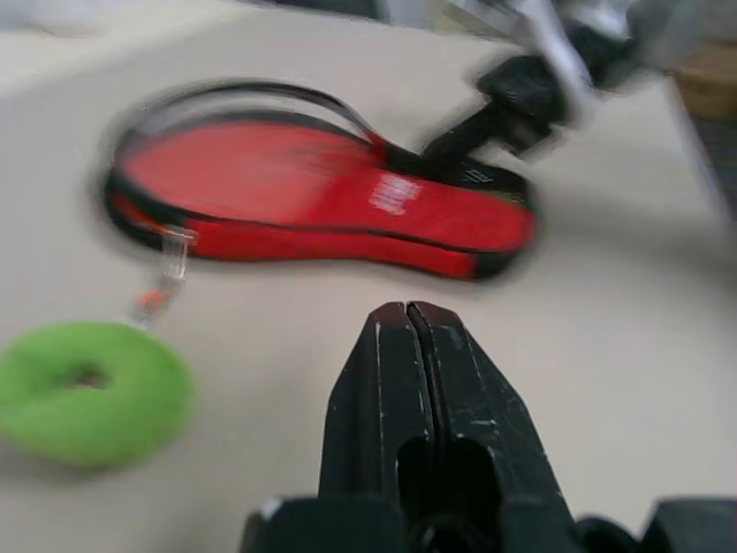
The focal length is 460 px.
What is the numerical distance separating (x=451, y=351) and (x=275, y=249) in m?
0.18

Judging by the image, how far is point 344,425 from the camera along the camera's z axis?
0.07 metres

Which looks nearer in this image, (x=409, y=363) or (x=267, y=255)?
(x=409, y=363)

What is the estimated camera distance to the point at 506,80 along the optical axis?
0.774 feet

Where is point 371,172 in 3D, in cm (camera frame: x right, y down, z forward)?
(0.3, -7.0, 29.5)

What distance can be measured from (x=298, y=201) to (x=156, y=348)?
4.84 inches

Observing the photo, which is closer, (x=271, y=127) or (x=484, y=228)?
(x=484, y=228)

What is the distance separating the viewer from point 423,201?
27.1cm

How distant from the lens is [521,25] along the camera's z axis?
22.9 centimetres

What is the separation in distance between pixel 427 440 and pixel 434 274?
189 millimetres

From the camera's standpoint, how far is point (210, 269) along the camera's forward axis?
0.24 meters

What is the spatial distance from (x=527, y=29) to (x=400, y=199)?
11.0 centimetres

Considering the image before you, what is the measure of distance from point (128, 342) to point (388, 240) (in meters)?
0.13

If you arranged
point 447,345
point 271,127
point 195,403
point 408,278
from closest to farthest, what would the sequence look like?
point 447,345 → point 195,403 → point 408,278 → point 271,127

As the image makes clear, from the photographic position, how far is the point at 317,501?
50 millimetres

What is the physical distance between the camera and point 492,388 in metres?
0.07

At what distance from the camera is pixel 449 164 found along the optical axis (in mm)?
283

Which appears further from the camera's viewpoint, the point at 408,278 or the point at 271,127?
the point at 271,127

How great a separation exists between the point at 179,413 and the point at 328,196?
151 millimetres

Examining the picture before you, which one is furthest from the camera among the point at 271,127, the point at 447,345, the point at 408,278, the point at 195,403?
the point at 271,127

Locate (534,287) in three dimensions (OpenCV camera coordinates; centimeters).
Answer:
(8.9, 0.4, 24.1)

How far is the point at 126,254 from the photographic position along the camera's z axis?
0.24 meters

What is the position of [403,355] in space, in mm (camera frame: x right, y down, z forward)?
(6, 12, 72)
